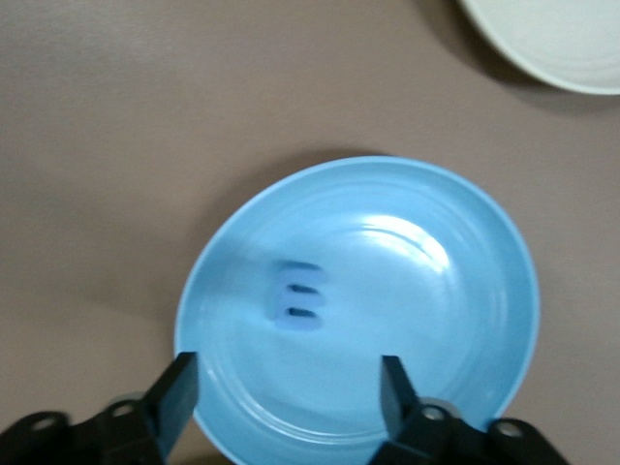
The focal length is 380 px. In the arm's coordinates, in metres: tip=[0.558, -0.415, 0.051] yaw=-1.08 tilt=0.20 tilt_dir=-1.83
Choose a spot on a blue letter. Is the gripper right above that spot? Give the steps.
Blue letter: pixel (299, 294)
Spot straight below the gripper: (282, 330)
Offset right in the picture ≈ 0.010 m
Offset up in the picture ≈ 0.021 m
Picture right, in the arm's axes = (cos(yaw), sin(yaw)) = (cos(-1.08), sin(-1.08)) = (0.471, -0.882)
Picture up, in the arm's axes = (-sin(yaw), cos(yaw)) = (0.882, 0.471)
Move = offset right × picture right + offset up × picture up = 0.010 × (0.471, -0.882) + 0.021 × (0.882, 0.471) = (0.023, 0.001) m
New position = tip + move = (0.558, -0.415) + (0.023, 0.001) = (0.581, -0.414) m
Length of the move = √(0.023² + 0.001²) = 0.023 m
Lined up (within 0.02 m)? 0.023 ≥ 0.02, so no
